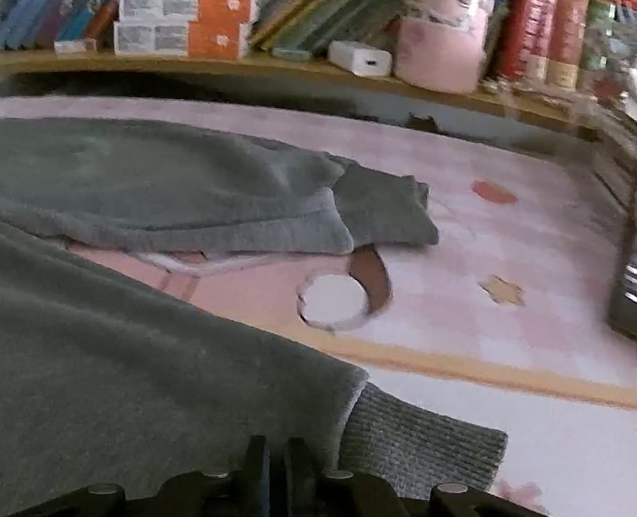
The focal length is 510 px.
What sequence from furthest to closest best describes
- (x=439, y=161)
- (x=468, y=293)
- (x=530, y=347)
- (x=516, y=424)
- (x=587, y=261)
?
(x=439, y=161)
(x=587, y=261)
(x=468, y=293)
(x=530, y=347)
(x=516, y=424)

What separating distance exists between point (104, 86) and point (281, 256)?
0.445m

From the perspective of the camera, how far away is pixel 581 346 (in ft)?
0.785

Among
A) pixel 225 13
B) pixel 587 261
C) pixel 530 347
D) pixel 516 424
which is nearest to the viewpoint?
pixel 516 424

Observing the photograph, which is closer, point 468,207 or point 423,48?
point 468,207

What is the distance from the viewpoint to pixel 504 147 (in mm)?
502

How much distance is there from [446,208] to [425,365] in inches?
6.32

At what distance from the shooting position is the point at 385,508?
77 mm

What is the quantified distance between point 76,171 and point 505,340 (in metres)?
0.264

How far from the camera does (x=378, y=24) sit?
0.522 m

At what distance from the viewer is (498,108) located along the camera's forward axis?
48.5cm

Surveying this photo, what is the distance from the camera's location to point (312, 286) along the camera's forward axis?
25.4 cm

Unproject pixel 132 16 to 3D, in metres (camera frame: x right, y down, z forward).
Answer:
(-0.191, -0.268, 0.490)

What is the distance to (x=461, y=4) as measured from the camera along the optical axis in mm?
430

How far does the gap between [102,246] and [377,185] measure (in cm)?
16.7

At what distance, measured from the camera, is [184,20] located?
49.1 cm

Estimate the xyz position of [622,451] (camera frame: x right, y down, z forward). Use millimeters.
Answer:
(133, 77, 183)

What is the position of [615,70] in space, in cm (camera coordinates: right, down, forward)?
(32.4, -21.3, 47.2)

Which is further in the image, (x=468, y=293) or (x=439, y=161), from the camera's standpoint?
(x=439, y=161)

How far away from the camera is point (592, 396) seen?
0.209m

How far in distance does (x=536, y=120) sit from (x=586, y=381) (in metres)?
0.345

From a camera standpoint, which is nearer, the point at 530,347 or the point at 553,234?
the point at 530,347

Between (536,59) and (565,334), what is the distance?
0.413 meters
